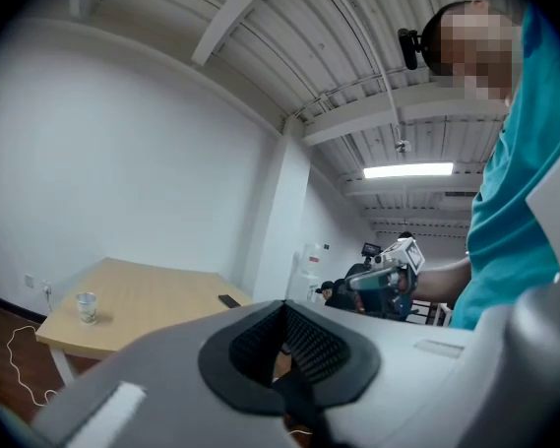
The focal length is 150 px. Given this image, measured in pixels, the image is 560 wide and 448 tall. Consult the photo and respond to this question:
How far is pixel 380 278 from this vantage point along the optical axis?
231 mm

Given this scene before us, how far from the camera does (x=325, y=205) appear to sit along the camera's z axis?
288.7 cm

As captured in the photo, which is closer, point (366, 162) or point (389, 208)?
point (366, 162)

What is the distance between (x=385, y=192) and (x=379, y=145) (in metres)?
1.143

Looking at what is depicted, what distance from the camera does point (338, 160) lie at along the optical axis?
269.5 cm

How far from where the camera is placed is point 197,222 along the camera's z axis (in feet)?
4.125

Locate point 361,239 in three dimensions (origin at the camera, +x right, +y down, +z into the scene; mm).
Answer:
(2763, 517, 4661)

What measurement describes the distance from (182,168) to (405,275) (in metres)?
1.550

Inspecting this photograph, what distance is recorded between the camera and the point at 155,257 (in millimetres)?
995

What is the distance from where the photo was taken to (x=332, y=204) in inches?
121.58

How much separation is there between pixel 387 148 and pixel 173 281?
315.0 centimetres

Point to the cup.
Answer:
(85, 305)

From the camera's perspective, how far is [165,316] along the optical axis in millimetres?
452

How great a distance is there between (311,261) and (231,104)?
2.183m

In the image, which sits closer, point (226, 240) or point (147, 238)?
point (147, 238)

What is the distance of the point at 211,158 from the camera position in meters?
1.317

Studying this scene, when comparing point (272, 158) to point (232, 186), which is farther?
point (272, 158)

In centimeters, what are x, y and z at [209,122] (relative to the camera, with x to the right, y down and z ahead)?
(-71.0, -103.6, 126.4)
